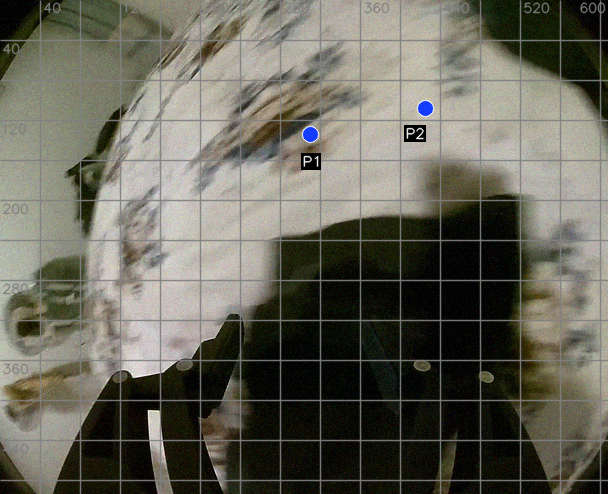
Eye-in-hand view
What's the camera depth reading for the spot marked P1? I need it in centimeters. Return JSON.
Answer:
{"result_cm": 17.0}
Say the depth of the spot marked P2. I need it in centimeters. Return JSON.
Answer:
{"result_cm": 13.0}
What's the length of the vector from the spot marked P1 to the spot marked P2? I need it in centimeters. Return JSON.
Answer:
{"result_cm": 9.6}
